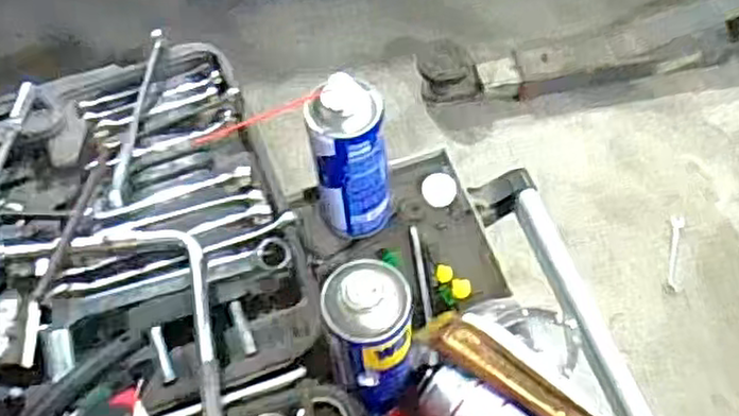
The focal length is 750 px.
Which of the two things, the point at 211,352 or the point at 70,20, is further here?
the point at 70,20

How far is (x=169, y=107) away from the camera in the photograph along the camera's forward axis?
2.475 ft

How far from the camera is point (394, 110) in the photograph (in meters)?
1.79

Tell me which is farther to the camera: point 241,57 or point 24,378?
point 241,57

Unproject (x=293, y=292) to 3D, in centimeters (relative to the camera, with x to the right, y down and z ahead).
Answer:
(-6.9, 7.6, 67.5)

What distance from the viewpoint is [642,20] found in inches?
72.56

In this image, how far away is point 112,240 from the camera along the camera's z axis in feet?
2.14

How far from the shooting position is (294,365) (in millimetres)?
640

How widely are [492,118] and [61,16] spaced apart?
1.20 meters

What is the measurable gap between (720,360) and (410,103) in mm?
879

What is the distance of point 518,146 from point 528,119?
6.9 centimetres

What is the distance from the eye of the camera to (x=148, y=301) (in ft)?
2.15

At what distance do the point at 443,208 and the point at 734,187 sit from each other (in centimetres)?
122.8

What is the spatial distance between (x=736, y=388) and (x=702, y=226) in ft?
1.16

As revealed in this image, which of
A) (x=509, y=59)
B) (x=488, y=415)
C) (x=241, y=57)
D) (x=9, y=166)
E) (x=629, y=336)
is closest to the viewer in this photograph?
(x=488, y=415)

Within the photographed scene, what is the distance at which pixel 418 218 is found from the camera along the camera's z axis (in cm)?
73.5

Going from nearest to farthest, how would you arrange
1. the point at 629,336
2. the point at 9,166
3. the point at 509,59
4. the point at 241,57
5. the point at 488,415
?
the point at 488,415 < the point at 9,166 < the point at 629,336 < the point at 509,59 < the point at 241,57

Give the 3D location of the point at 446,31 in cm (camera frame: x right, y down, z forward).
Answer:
(20.4, -46.9, 198.2)

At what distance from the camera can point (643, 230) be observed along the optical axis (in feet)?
5.39

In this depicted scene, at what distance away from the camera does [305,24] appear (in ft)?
6.56

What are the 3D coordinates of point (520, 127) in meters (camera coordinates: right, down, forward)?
(0.351, -0.186, 1.735)

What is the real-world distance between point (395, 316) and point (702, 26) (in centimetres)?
156.5
